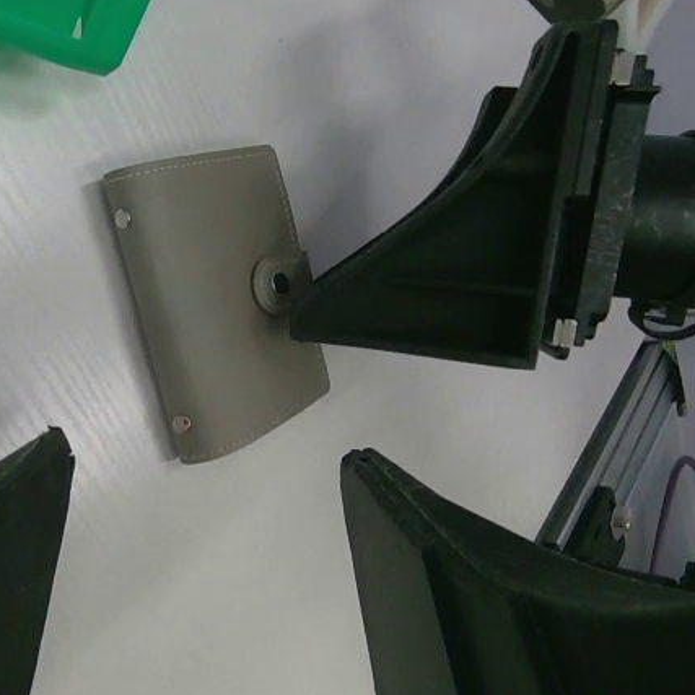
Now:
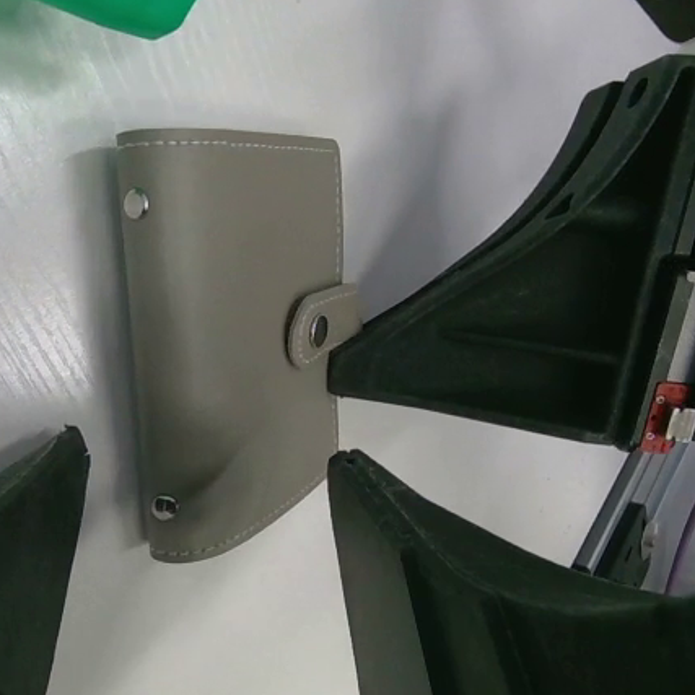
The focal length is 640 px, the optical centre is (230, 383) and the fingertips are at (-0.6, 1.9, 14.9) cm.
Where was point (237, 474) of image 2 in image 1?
[234, 395]
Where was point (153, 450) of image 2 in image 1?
[168, 384]
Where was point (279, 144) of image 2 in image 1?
[225, 156]
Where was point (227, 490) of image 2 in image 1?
[228, 407]
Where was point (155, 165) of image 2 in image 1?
[133, 189]
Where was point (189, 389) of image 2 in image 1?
[185, 341]
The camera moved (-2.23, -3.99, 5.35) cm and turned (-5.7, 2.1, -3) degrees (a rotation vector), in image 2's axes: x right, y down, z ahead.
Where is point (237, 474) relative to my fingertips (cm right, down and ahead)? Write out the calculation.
Match in image 1: (234, 395)
Lens distortion: small
Corrected for the turn = (234, 395) rotated by (5.7, -2.1, 3) degrees = (212, 331)
Disparity in y = 331 - 474 = -143 px
Pixels from centre = 331 - 383 = -52 px
Depth = (focal length × move down - pixels from centre × move ahead) / disparity = (640 × (-3.99) - (-52) × 5.35) / (-143) = (-2553.6 - (-278.2)) / (-143) = -2275.4 / (-143) = 15.9 cm
Right of the camera = (x - centre x) × depth / focal length = (237 - 230) × 15.9 / 640 = 0.2 cm
Down from the camera = (y - centre y) × depth / focal length = (474 - 383) × 15.9 / 640 = 2.3 cm
Offset = (right, down, depth) - fingertips = (0.2, 2.3, 15.9) - (-0.6, 1.9, 14.9) = (0.8, 0.4, 1.0) cm
Between the fingers? maybe
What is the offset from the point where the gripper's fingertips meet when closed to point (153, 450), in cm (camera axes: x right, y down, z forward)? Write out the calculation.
Match in image 1: (168, 384)
Lens distortion: small
Corrected for the turn = (168, 384) rotated by (5.7, -2.1, 3) degrees = (146, 316)
Disparity in y = 316 - 450 = -134 px
Pixels from centre = 316 - 383 = -67 px
Depth = (focal length × move down - pixels from centre × move ahead) / disparity = (640 × (-3.99) - (-67) × 5.35) / (-134) = (-2553.6 - (-358.45)) / (-134) = -2195.15 / (-134) = 16.4 cm
Right of the camera = (x - centre x) × depth / focal length = (153 - 230) × 16.4 / 640 = -2.0 cm
Down from the camera = (y - centre y) × depth / focal length = (450 - 383) × 16.4 / 640 = 1.7 cm
Offset = (right, down, depth) - fingertips = (-2.0, 1.7, 16.4) - (-0.6, 1.9, 14.9) = (-1.4, -0.2, 1.5) cm
Between the fingers? maybe
